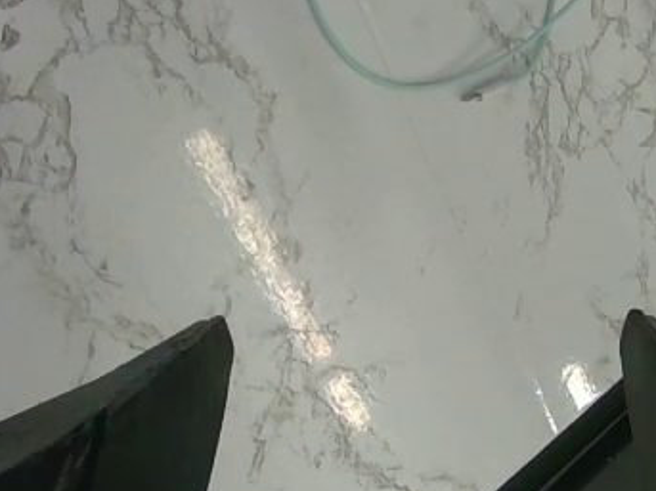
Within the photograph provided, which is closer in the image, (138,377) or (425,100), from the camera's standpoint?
(138,377)

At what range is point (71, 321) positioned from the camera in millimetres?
287

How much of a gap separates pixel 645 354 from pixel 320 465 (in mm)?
231

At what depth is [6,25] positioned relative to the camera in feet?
0.883

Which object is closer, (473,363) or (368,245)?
(368,245)

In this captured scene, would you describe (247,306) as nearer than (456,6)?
Yes

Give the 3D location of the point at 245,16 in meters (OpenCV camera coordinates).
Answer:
(-0.032, -0.091, 0.302)

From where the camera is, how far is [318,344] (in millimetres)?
328

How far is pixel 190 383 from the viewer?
0.129m

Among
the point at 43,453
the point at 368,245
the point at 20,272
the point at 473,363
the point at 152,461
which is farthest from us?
the point at 473,363

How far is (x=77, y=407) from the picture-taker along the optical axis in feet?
0.337

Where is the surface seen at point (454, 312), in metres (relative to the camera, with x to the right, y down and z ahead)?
(0.061, 0.032, 0.356)

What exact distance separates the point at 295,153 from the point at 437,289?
0.094 meters

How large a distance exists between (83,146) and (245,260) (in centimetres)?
7.5

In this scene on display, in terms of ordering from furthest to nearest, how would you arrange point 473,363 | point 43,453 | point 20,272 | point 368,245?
point 473,363 → point 368,245 → point 20,272 → point 43,453

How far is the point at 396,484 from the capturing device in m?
0.352

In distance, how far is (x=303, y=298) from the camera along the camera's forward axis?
0.323 metres

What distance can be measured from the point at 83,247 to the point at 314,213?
91 millimetres

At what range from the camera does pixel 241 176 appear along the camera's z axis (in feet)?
1.009

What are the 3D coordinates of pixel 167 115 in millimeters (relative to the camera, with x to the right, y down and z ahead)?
(-60, -49, 293)

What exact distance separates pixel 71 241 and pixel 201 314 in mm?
56

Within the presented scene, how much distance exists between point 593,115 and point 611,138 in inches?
0.68

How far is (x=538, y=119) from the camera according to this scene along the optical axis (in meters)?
0.366
